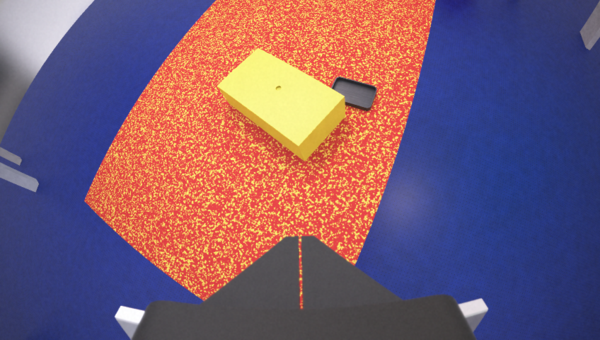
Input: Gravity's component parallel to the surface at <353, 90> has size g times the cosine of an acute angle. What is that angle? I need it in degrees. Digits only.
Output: 90
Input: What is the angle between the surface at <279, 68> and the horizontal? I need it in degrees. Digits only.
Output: 0
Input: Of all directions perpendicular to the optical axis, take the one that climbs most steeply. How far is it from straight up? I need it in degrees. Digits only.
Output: 68
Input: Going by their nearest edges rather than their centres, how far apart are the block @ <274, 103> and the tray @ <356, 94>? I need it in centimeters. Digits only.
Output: 1
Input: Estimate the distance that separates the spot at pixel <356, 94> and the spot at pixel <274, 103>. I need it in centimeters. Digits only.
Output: 15
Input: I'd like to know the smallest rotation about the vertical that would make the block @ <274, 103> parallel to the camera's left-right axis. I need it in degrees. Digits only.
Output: 42
